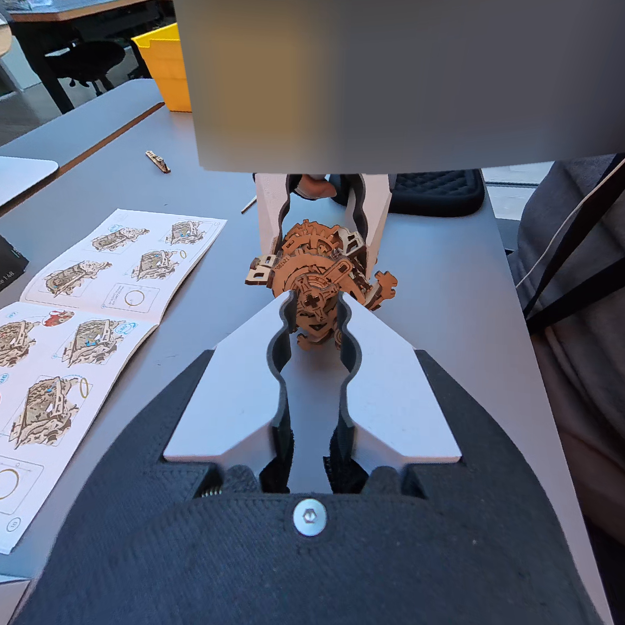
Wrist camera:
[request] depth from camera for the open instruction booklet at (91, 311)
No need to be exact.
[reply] 10 in
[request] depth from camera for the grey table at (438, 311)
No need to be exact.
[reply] 9 in
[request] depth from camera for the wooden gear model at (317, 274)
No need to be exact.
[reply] 6 in
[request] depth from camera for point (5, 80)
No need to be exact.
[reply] 133 in
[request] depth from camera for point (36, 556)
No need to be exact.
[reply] 6 in
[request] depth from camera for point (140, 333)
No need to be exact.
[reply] 9 in
